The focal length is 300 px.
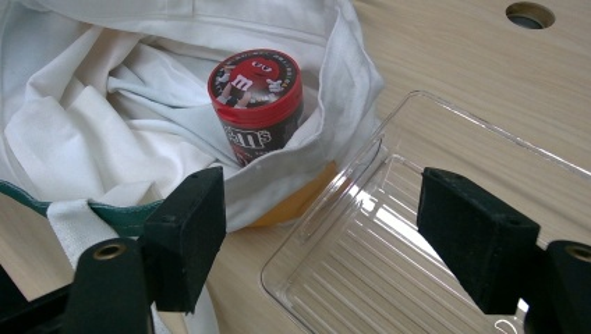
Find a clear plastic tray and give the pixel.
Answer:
(390, 230)

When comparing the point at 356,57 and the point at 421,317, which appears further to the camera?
the point at 421,317

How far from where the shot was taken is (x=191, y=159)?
0.255m

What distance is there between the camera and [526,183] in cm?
24.1

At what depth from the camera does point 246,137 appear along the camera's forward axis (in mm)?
210

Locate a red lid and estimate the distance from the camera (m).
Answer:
[257,105], 0.189 m

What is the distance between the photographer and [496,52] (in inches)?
12.34

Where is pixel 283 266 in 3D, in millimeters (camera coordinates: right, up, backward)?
(-8, -73, -222)

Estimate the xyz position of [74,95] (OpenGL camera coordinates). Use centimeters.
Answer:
(-19.8, 6.5, -27.0)

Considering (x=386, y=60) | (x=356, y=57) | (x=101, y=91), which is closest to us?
(x=356, y=57)

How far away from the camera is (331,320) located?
0.203 m

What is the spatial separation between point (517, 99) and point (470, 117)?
0.173ft

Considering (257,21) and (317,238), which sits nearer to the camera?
(317,238)

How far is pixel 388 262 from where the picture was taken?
8.60 inches

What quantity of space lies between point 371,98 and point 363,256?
11.4 centimetres

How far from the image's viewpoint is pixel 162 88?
11.46 inches

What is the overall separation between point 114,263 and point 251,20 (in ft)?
0.842

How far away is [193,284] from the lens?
7.3 centimetres

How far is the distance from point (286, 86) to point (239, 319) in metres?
0.161
